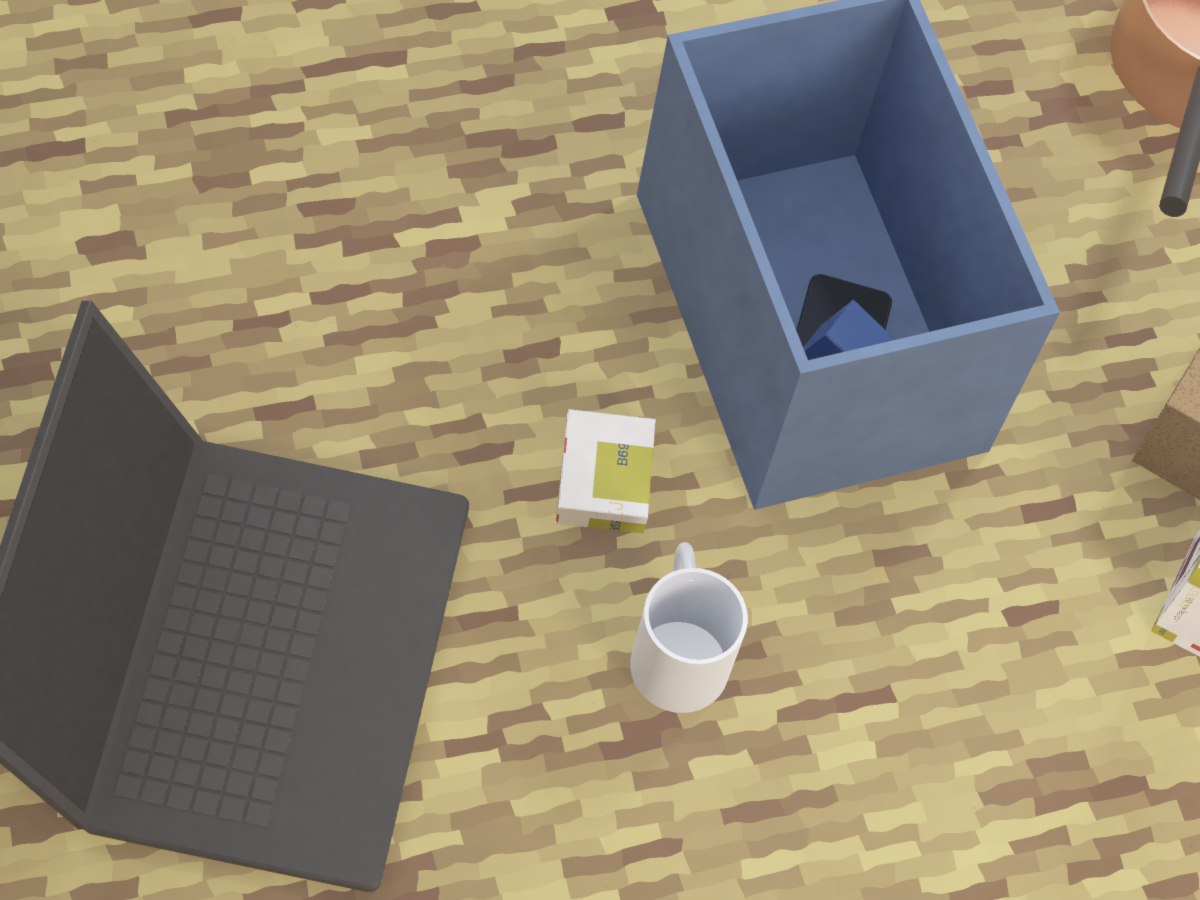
The box at [606, 471] is at a depth of one hundred ninety-one centimetres.
The point at [715, 305] lies at a distance from the box at [606, 471] of about fifteen centimetres.
The laptop at [213, 631] appears at a camera distance of one hundred eighty-four centimetres.
In the real scene, the mug at [688, 630] and the laptop at [213, 631] are separated by thirty-six centimetres, point to point.
From the viewpoint of this photo, the point at [963, 383] is one hundred eighty-five centimetres away.
Looking through the camera, the mug at [688, 630] is about one hundred eighty-nine centimetres away.
The z-distance from the camera to the point at [715, 305] is one hundred ninety-two centimetres.
The point at [598, 699] has a depth from the camera of one hundred eighty-six centimetres.
